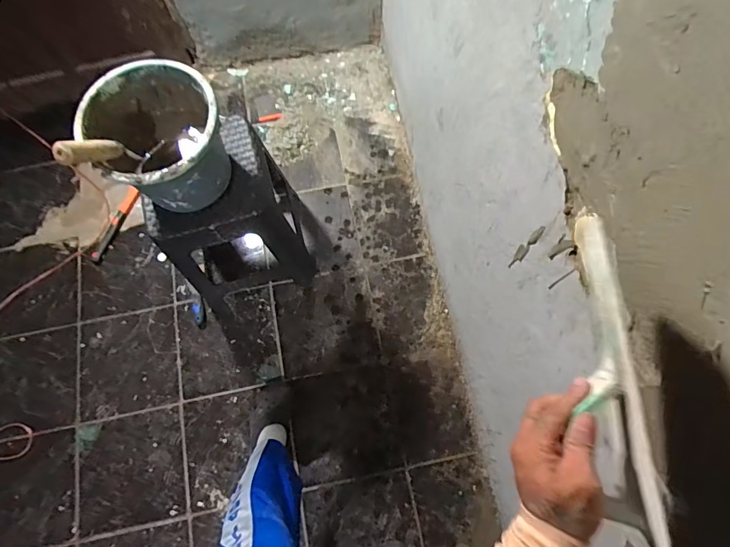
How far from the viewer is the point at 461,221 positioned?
3.335 ft

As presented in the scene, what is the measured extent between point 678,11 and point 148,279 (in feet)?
4.688

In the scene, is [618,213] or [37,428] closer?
[618,213]

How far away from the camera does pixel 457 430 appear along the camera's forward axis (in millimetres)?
1221

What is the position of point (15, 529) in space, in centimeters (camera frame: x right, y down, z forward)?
(-96.5, 70.8, 117.1)

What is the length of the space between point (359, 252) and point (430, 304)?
0.927 ft

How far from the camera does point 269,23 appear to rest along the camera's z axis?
1.470 m

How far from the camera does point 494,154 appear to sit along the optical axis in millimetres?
727

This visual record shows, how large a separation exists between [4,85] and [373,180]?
113.2 centimetres

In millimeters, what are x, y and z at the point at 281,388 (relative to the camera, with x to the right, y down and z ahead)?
(-249, 340, 1254)

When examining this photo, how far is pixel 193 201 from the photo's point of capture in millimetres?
881

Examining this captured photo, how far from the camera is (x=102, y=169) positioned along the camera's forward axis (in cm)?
71.2

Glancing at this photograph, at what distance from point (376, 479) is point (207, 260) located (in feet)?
2.763

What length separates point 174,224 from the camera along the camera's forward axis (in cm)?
89.8

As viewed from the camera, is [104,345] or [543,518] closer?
[543,518]

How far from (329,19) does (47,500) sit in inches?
68.15

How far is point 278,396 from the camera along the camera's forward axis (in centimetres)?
123.6

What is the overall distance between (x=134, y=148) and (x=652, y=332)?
95.6 centimetres

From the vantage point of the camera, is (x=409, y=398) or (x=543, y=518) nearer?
(x=543, y=518)

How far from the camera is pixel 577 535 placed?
0.326 metres

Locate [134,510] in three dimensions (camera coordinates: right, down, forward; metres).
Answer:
(-0.628, 0.647, 1.153)

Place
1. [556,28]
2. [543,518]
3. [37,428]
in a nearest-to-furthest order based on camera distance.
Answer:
[543,518], [556,28], [37,428]

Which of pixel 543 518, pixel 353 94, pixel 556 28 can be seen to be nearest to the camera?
pixel 543 518
